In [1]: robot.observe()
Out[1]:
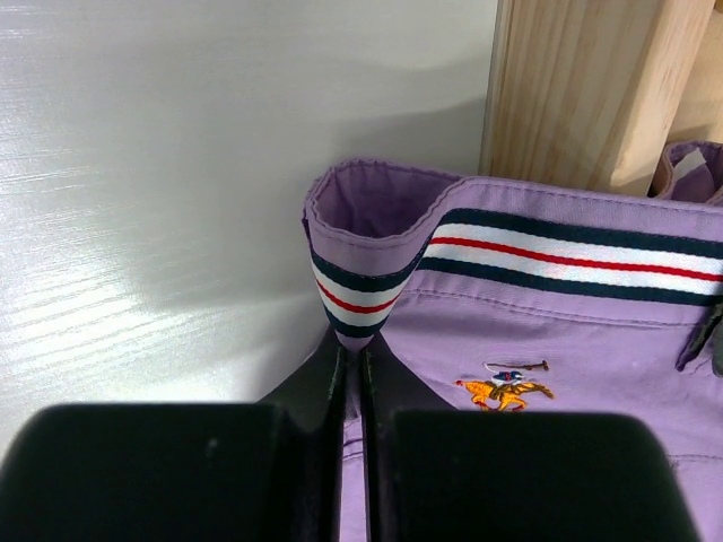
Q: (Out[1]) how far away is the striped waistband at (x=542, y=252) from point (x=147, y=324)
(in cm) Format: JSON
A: {"result_cm": 11.9}
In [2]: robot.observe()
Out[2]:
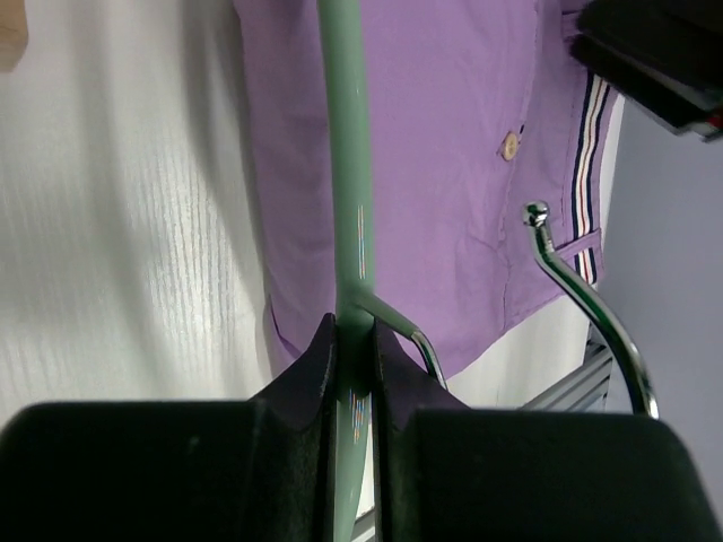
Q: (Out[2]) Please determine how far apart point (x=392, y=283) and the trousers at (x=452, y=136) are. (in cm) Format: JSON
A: {"result_cm": 7.8}
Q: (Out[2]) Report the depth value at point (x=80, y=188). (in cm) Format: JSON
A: {"result_cm": 16.3}
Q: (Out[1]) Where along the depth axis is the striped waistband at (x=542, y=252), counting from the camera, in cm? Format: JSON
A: {"result_cm": 13.0}
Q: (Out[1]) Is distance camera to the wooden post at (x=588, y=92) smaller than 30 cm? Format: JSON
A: {"result": true}
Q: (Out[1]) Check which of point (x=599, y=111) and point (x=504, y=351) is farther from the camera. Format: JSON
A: {"result": "point (x=504, y=351)"}
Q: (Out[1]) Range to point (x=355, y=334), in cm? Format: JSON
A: {"result_cm": 11.4}
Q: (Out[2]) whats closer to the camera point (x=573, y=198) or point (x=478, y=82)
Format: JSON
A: {"result": "point (x=478, y=82)"}
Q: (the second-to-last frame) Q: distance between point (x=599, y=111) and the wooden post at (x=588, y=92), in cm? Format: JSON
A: {"result_cm": 0.6}
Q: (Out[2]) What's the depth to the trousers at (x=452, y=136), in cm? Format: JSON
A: {"result_cm": 21.6}
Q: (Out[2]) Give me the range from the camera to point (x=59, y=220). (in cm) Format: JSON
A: {"result_cm": 16.1}
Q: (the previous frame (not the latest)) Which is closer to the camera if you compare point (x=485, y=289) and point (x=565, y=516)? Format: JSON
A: {"result": "point (x=565, y=516)"}
